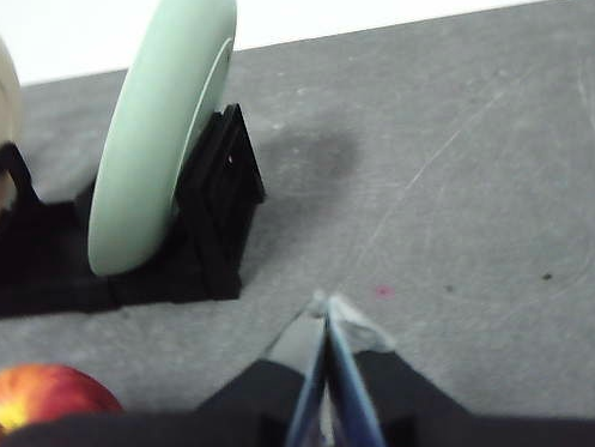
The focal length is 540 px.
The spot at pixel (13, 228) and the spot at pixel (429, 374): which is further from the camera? The spot at pixel (13, 228)
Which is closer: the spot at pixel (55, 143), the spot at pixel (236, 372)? The spot at pixel (236, 372)
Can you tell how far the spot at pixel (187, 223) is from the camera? About 12 inches
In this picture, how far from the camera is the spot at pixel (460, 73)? About 21 inches
